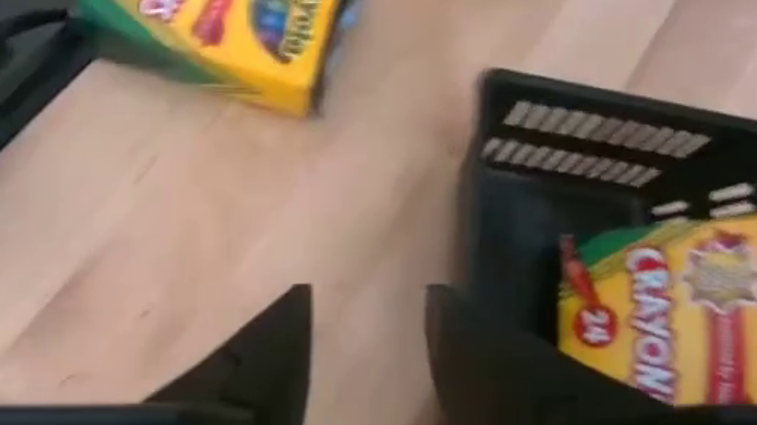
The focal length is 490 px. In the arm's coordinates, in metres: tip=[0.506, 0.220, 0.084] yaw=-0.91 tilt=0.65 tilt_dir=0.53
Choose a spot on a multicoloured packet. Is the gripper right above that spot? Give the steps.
Multicoloured packet: at (689, 296)
Going straight down, the gripper lands at: (335, 328)
Error right in the image: about 0.109 m
Error up in the image: about 0.008 m
Image right, in the arm's axes = (cos(yaw), sin(yaw)) = (cos(-0.91), sin(-0.91)) = (0.614, -0.790)
Image up, in the arm's axes = (-sin(yaw), cos(yaw)) = (0.790, 0.614)
Move = error right * image right + error up * image up = 0.109 * (0.614, -0.790) + 0.008 * (0.790, 0.614) = (0.073, -0.081) m
New position = tip + move = (0.506, 0.220) + (0.073, -0.081) = (0.579, 0.139) m
Distance to move = sqrt(0.073^2 + (-0.081)^2) = 0.109 m
Lined up (within 0.02 m)? 0.109 >= 0.02, so no
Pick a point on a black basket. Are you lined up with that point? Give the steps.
Black basket: at (592, 161)
Going straight down, the gripper lands at: (335, 328)
Error right in the image: about 0.104 m
Error up in the image: about 0.067 m
Image right, in the arm's axes = (cos(yaw), sin(yaw)) = (cos(-0.91), sin(-0.91)) = (0.614, -0.790)
Image up, in the arm's axes = (-sin(yaw), cos(yaw)) = (0.790, 0.614)
Move = error right * image right + error up * image up = 0.104 * (0.614, -0.790) + 0.067 * (0.790, 0.614) = (0.117, -0.041) m
New position = tip + move = (0.506, 0.220) + (0.117, -0.041) = (0.623, 0.179) m
Distance to move = sqrt(0.117^2 + (-0.041)^2) = 0.124 m
Lined up (within 0.02 m)? 0.124 >= 0.02, so no
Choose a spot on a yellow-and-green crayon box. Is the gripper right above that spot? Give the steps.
Yellow-and-green crayon box: at (210, 11)
Going straight down, the gripper lands at: (335, 328)
Error right in the image: about -0.053 m
Error up in the image: about 0.120 m
Image right, in the arm's axes = (cos(yaw), sin(yaw)) = (cos(-0.91), sin(-0.91)) = (0.614, -0.790)
Image up, in the arm's axes = (-sin(yaw), cos(yaw)) = (0.790, 0.614)
Move = error right * image right + error up * image up = -0.053 * (0.614, -0.790) + 0.120 * (0.790, 0.614) = (0.062, 0.116) m
New position = tip + move = (0.506, 0.220) + (0.062, 0.116) = (0.568, 0.336) m
Distance to move = sqrt(0.062^2 + 0.116^2) = 0.132 m
Lined up (within 0.02 m)? 0.132 >= 0.02, so no
